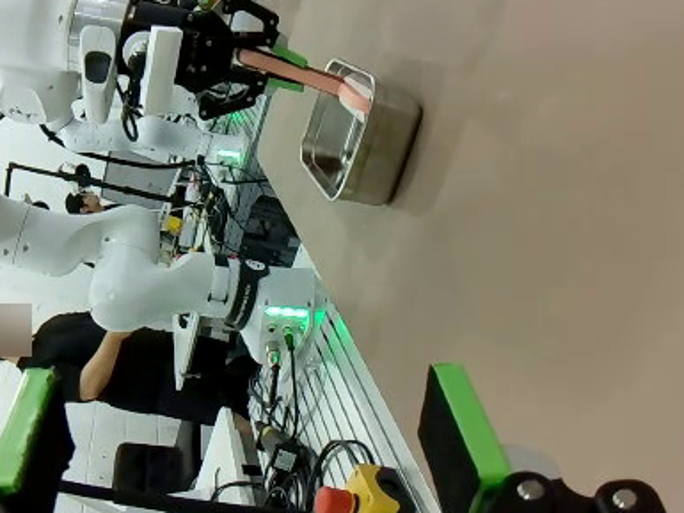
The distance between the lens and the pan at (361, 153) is 58 centimetres.
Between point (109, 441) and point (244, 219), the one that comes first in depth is point (244, 219).
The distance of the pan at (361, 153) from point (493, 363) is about 24 centimetres.
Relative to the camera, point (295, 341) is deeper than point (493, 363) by 72 centimetres.
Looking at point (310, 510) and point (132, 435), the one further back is point (132, 435).
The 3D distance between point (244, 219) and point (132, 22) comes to 177 centimetres.
